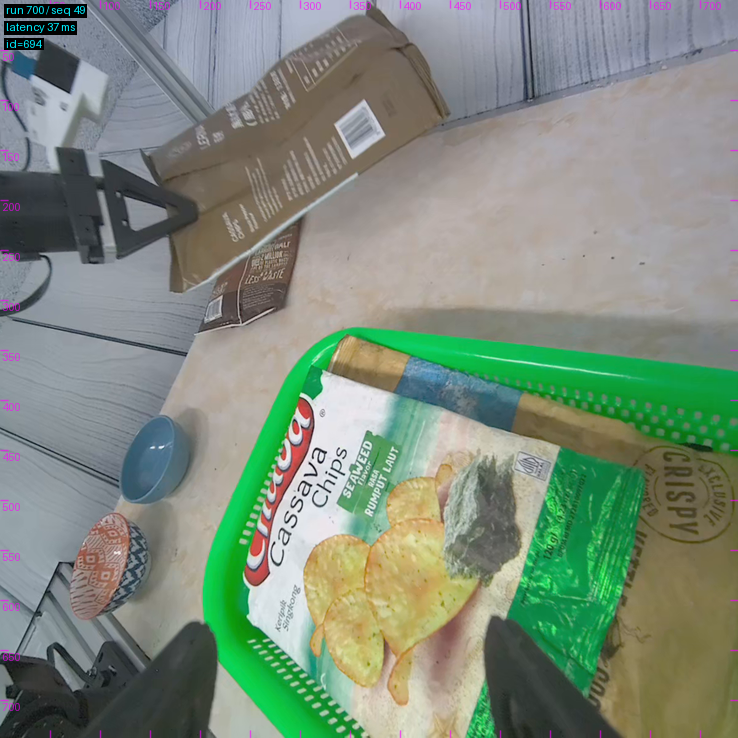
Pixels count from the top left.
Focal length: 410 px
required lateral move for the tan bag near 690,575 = right
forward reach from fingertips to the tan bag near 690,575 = 7.2 cm
